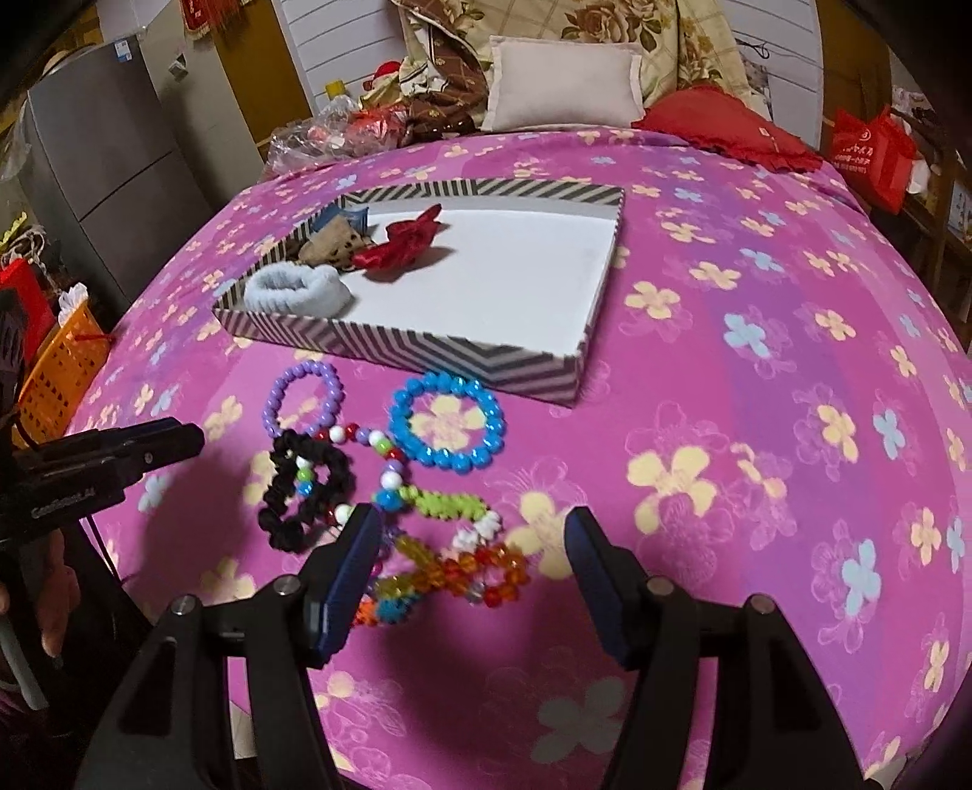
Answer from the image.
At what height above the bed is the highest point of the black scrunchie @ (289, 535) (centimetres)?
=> 2.0
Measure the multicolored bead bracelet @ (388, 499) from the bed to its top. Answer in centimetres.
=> 1.7
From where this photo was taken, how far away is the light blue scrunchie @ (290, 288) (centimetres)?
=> 25.9
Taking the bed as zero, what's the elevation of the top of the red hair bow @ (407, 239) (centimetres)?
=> 3.3
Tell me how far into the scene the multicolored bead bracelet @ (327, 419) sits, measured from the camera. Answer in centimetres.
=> 20.7
